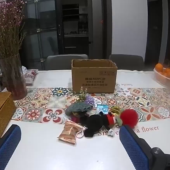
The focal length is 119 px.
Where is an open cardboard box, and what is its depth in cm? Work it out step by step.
Location: (94, 78)
Edges: (71, 76), (116, 76)
Size in the image = 116 − 71 = 45 px
Real size ≈ 23.1 cm
Distance = focal length × real size / size in the image = 119 × 23.1 / 45 = 61.1 cm
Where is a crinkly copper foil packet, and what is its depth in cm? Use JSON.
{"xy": [69, 131], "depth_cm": 38.9}
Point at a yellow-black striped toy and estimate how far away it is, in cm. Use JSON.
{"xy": [116, 109], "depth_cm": 49.0}
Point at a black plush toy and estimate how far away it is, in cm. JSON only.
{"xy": [93, 124], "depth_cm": 40.6}
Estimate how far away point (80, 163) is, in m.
0.318
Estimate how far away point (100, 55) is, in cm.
189.5
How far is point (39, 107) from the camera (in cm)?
56.6
